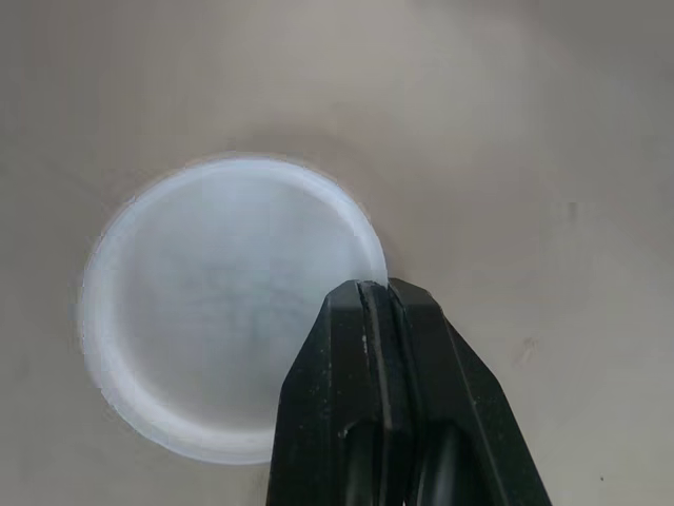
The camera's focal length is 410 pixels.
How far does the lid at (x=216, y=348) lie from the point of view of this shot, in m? Approximately 0.098 meters.
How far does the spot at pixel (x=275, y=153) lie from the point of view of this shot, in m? Depth: 0.101 meters.
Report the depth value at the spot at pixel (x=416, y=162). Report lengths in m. 0.104 meters or so.
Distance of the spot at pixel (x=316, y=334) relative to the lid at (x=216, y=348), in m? My estimate is 0.034 meters.
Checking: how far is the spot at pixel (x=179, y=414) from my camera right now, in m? The camera is 0.095 meters from the spot at pixel (x=179, y=414).
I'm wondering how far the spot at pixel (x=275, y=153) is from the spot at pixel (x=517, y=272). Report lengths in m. Approximately 0.068 meters.
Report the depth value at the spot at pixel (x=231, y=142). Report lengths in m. Around 0.100 meters.
